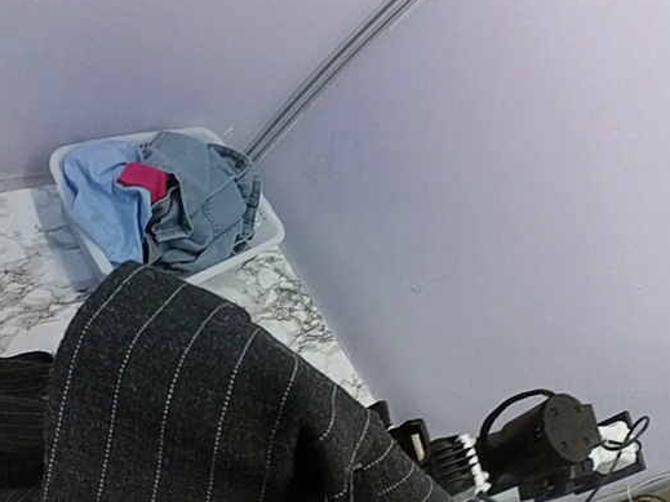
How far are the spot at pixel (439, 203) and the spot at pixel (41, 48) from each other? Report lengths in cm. 66.8 cm.
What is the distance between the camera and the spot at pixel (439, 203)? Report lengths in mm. 765 mm.
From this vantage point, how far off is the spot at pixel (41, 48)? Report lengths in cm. 40.4 cm.
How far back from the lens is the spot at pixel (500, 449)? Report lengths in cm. 30.8 cm.
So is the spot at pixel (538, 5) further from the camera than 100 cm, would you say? Nope.
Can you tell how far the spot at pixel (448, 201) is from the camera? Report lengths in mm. 755 mm.
